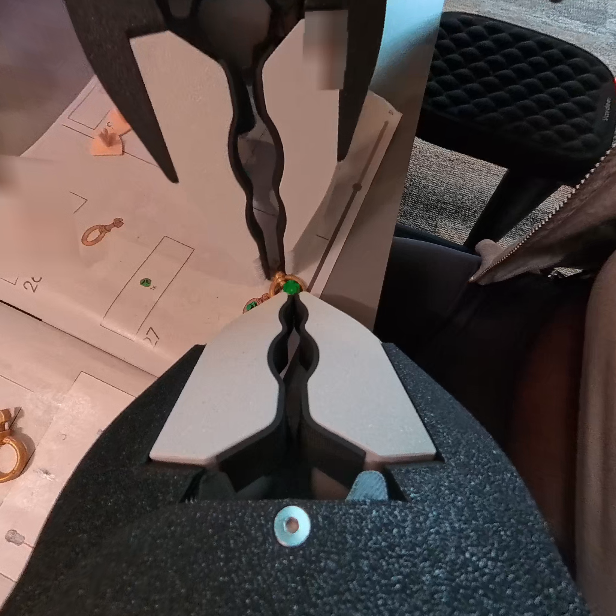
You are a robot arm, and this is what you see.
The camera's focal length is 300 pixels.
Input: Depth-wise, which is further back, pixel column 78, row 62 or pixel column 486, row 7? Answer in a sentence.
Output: Pixel column 486, row 7 is further.
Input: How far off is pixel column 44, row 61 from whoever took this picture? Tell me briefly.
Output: Depth: 177 millimetres.
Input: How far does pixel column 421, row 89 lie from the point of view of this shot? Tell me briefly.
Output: About 196 millimetres.
